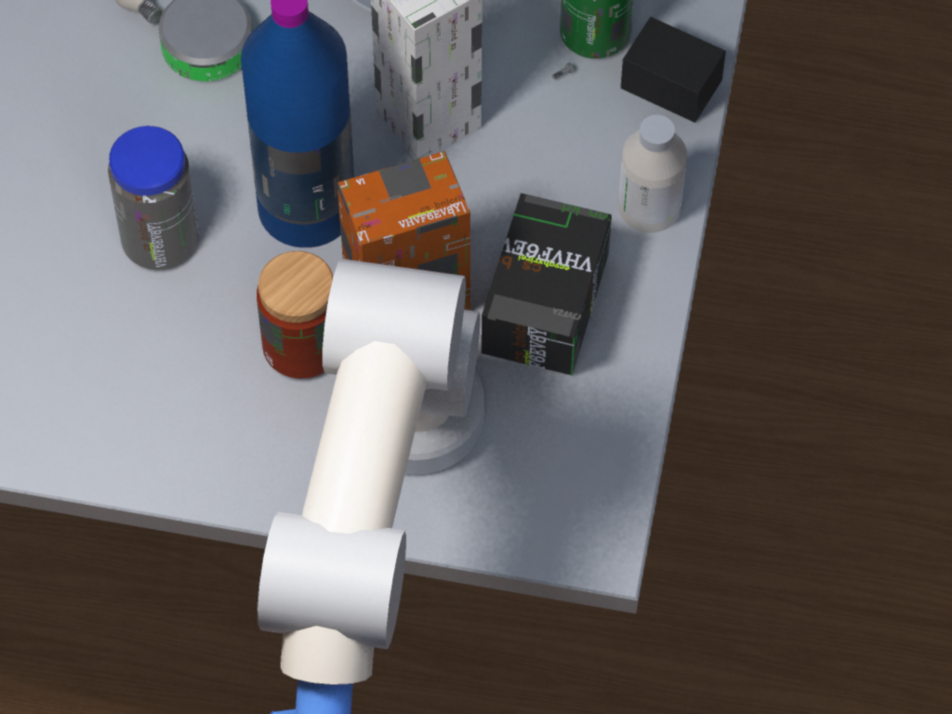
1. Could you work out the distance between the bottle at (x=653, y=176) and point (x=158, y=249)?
0.44 m.
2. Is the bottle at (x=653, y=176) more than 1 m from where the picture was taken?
Yes.
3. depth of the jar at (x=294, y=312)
2.55 m.
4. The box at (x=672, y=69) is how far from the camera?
2.75 m.
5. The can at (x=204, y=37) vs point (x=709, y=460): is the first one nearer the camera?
Yes.
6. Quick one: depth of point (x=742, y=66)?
3.75 m.
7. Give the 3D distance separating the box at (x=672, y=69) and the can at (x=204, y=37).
0.43 m.
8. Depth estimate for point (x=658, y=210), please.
2.69 m.
